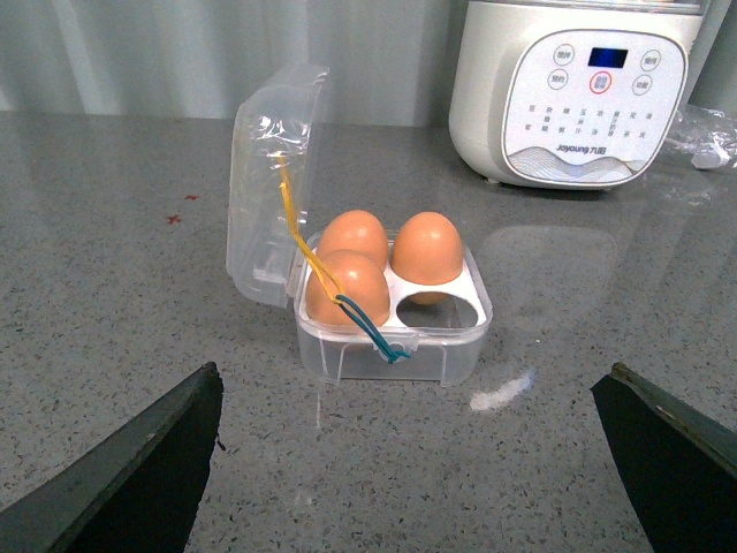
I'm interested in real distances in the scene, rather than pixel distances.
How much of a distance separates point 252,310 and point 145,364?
6.8cm

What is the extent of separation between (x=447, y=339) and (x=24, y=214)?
1.230ft

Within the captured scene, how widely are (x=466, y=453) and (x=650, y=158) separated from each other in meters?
0.369

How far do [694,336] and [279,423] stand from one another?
0.847 feet

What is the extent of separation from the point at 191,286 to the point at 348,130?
42.1 centimetres

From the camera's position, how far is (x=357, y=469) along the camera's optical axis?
19.5 cm

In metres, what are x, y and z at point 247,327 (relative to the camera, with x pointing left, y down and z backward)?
(0.071, 0.026, -0.270)

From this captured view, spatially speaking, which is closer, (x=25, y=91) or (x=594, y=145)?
(x=594, y=145)

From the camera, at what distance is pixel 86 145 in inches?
21.38

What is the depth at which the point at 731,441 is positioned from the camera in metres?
0.074

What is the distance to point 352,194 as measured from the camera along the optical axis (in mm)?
454

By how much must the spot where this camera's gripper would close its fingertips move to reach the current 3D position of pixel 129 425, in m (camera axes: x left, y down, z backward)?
(0.049, 0.003, 0.024)

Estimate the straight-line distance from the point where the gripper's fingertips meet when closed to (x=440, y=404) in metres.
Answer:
0.135

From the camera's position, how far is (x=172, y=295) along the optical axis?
293 millimetres

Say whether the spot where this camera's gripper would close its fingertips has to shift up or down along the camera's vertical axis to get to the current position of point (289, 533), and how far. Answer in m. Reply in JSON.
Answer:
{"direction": "down", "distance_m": 0.072}

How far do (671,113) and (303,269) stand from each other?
1.242 feet

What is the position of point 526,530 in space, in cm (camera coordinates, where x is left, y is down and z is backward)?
(-6.1, 9.5, -17.6)

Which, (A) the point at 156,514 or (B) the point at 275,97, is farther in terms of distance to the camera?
(B) the point at 275,97

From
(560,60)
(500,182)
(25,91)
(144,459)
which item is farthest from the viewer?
(25,91)

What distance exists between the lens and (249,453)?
0.652 feet

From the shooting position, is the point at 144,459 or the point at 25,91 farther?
the point at 25,91

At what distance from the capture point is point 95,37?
0.616 m

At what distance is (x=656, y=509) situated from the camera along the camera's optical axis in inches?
3.30

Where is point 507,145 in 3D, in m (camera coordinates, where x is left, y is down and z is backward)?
(-0.130, -0.128, -0.428)

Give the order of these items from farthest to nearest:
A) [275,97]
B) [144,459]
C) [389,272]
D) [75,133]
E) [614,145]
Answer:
[75,133] → [614,145] → [389,272] → [275,97] → [144,459]

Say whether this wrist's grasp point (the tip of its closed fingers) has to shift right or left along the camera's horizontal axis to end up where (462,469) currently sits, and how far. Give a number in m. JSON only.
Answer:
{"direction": "right", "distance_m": 0.032}

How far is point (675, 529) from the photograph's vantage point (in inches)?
3.14
